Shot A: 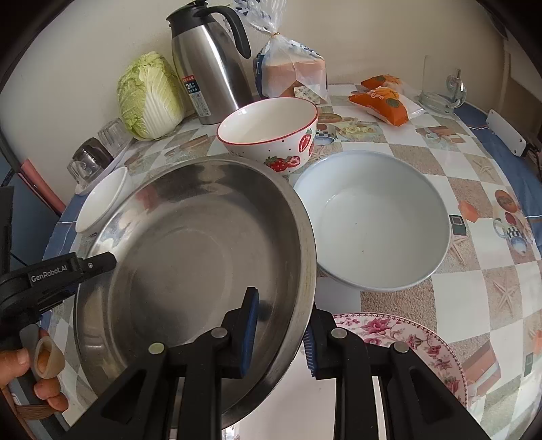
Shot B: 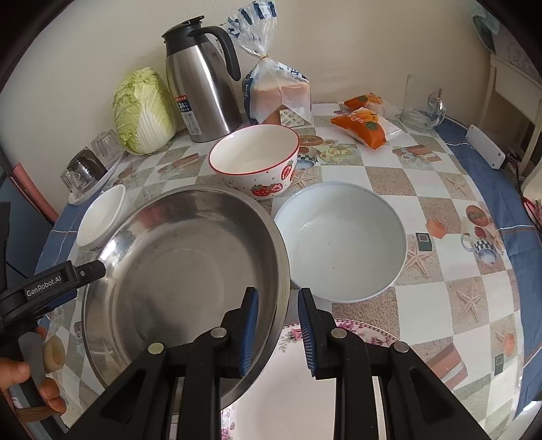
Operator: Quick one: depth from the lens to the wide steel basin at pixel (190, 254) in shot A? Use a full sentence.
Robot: Relative to the camera, the wide steel basin at pixel (190, 254) in shot A sits at a depth of 17 cm.
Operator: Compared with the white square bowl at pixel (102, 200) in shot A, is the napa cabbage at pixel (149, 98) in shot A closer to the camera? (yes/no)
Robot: No
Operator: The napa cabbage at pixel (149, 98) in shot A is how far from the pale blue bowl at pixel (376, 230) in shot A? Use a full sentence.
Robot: The 3D distance between the pale blue bowl at pixel (376, 230) in shot A and the napa cabbage at pixel (149, 98) in shot A comes to 45 cm.
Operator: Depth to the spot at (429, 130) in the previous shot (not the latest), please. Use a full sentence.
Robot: The spot at (429, 130) in the previous shot (not the latest) is at a depth of 23 cm.
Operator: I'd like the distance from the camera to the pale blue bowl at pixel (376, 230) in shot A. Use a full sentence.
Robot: Judging by eye, the pale blue bowl at pixel (376, 230) in shot A is 16 cm from the camera.
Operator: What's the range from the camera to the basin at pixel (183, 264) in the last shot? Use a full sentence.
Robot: The basin at pixel (183, 264) in the last shot lies at roughly 20 cm from the camera.
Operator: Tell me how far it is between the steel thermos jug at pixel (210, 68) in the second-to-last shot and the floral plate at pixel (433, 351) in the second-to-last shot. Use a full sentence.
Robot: From the steel thermos jug at pixel (210, 68) in the second-to-last shot to the floral plate at pixel (433, 351) in the second-to-last shot it is 47 cm.
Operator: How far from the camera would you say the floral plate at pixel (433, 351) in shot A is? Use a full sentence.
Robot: Along the camera's viewing axis, the floral plate at pixel (433, 351) in shot A is 9 cm out.
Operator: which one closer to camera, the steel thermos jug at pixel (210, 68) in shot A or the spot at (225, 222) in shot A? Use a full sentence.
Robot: When the steel thermos jug at pixel (210, 68) in shot A and the spot at (225, 222) in shot A are compared by distance to the camera, the closer is the spot at (225, 222) in shot A.
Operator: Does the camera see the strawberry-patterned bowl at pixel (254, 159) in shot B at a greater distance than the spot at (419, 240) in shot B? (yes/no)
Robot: Yes
